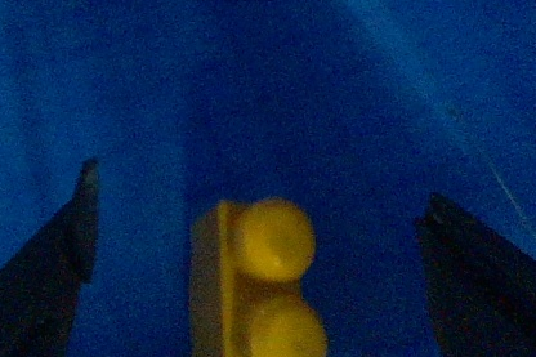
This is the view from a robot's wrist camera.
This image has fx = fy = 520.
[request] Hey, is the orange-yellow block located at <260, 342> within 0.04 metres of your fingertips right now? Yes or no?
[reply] no
